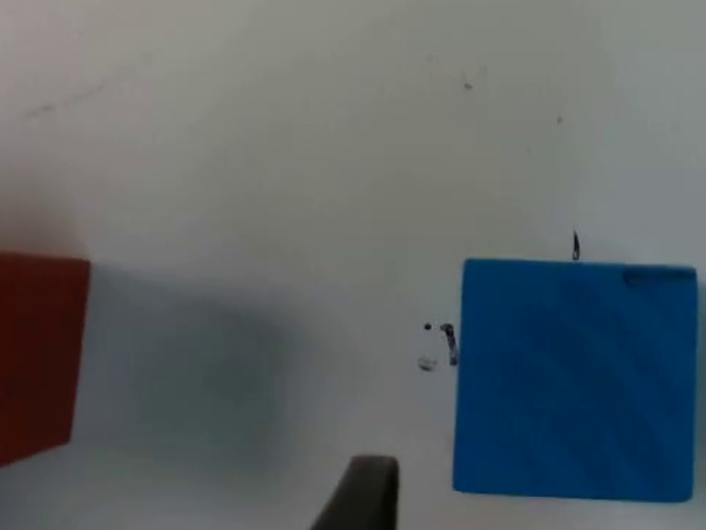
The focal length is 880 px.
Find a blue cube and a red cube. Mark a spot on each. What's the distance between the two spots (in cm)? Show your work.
Blue cube: at (575, 377), depth: about 18.5 cm
Red cube: at (19, 357), depth: about 20.8 cm
Difference in the image plane: about 12.7 cm
Depth difference = 20.8 - 18.5 = 2.3 cm
Straight-line distance = sqrt(difference in the image plane^2 + depth difference^2) = sqrt(12.7^2 + 2.3^2) = 12.9 cm
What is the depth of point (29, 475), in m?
0.241
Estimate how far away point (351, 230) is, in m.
0.242
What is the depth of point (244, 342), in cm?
24.1
